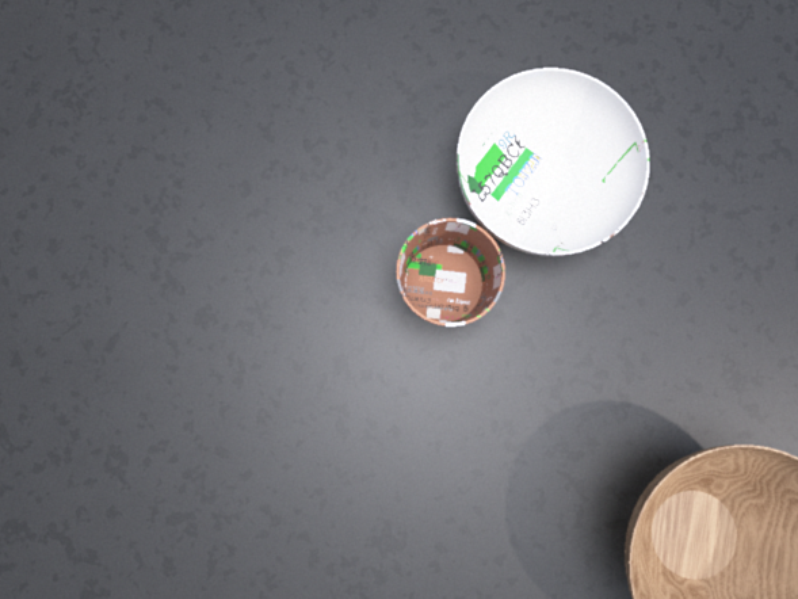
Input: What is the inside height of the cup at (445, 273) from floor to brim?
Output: 66mm.
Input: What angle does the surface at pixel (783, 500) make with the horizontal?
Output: 58°.
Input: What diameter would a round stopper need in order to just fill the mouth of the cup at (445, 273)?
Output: 61mm.
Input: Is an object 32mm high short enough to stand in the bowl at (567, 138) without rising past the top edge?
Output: Yes.
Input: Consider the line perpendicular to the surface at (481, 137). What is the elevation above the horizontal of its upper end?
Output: 37°.
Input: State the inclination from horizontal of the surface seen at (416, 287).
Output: 0°.
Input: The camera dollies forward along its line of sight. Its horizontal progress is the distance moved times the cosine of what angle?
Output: 85°.
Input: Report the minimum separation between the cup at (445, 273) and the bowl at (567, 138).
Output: 8mm.
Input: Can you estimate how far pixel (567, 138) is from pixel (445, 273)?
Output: 129mm.
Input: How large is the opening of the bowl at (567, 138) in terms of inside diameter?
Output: 119mm.
